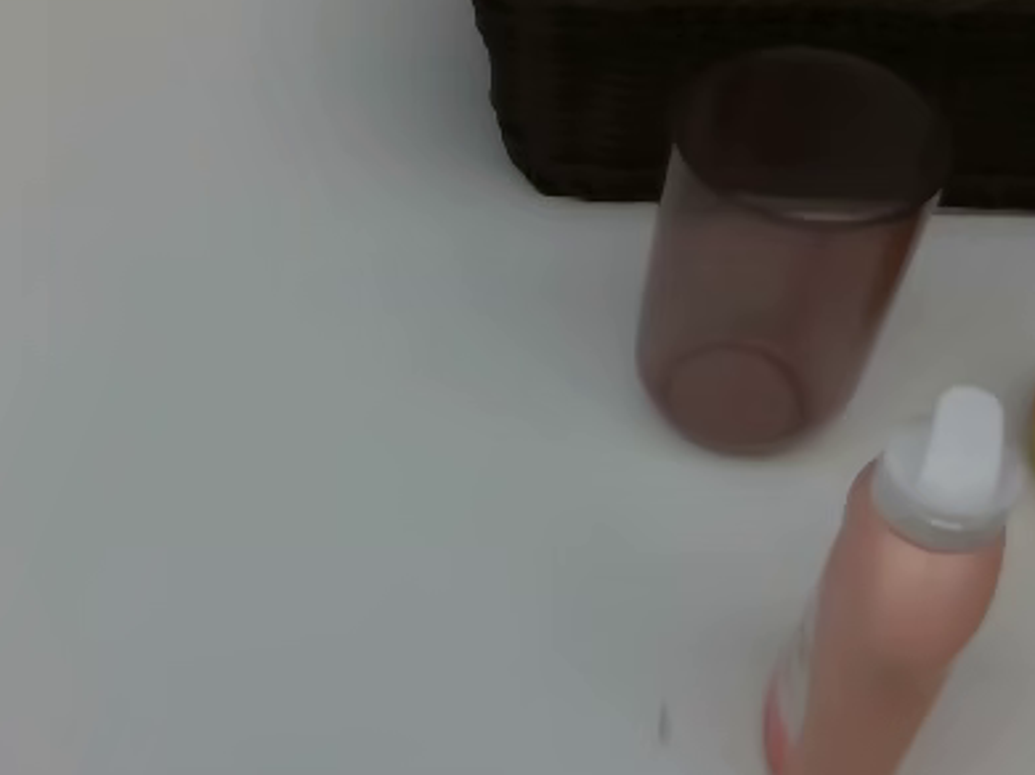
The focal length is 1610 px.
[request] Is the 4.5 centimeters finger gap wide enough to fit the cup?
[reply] no
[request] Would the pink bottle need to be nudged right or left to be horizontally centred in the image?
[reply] left
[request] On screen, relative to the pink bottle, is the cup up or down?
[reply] up
